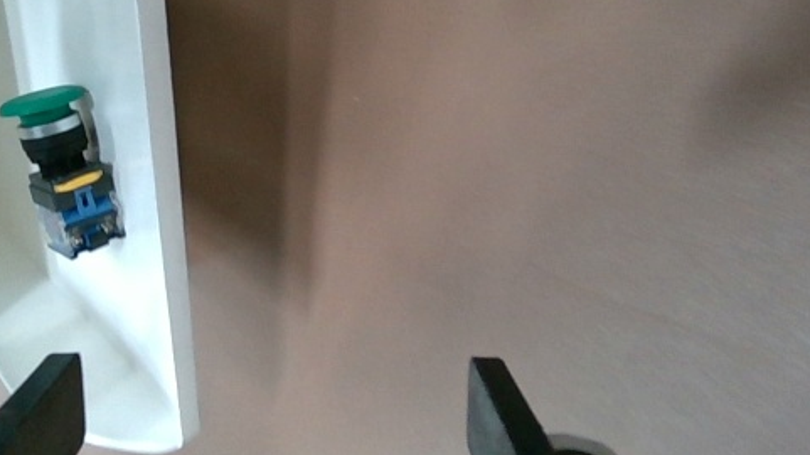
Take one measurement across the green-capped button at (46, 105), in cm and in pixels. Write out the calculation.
True size ~ 3.6 cm
Edge pixels: (3, 116), (78, 98)
Size in the image = sqrt((78 - 3)**2 + (116 - 98)**2) = 77 px
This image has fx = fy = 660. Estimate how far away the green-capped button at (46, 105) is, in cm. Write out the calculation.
Depth = focal length * true size / size in the image = 660 * 3.6 / 77 = 30.9 cm
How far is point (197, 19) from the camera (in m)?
0.377
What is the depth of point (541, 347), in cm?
24.6
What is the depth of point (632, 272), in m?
0.211
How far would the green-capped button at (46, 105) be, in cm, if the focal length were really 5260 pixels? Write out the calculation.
Depth = focal length * true size / size in the image = 5260 * 3.6 / 77 = 245.9 cm
